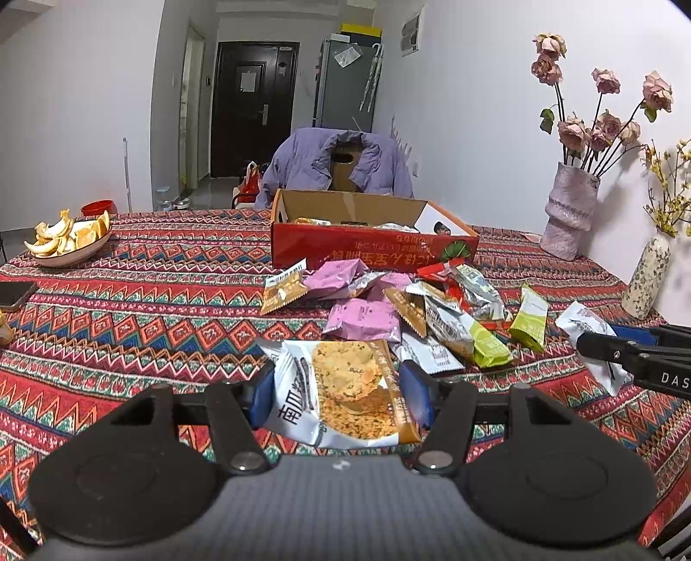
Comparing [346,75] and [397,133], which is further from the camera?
[346,75]

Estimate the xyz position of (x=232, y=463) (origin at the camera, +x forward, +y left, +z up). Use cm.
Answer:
(5.7, 2.3, -3.7)

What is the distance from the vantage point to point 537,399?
8.2 centimetres

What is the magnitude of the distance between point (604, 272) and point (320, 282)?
2.445 feet

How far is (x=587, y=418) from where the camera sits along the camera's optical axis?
250 mm

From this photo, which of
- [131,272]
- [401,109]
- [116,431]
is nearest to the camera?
[116,431]

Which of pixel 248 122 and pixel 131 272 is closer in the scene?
pixel 131 272

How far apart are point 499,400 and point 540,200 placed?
1094 mm

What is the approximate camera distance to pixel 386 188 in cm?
128.3

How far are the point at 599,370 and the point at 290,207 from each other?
60.0 centimetres

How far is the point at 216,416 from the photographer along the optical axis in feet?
0.254

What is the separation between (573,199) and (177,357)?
847mm

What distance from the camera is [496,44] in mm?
992

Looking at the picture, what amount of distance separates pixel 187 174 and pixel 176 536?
4293mm

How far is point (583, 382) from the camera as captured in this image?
29.9 centimetres

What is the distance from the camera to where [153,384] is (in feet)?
0.813

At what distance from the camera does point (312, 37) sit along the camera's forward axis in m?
3.585

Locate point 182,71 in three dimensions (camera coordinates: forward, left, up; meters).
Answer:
(2.515, 1.682, 2.263)

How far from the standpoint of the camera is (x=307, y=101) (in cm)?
412.8

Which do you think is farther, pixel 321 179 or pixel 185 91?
pixel 185 91

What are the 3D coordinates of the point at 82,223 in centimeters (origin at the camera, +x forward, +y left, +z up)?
(47.4, 51.5, 12.7)

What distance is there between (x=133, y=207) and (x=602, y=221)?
3.161m

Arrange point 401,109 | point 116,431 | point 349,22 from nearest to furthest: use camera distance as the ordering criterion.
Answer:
point 116,431 < point 401,109 < point 349,22
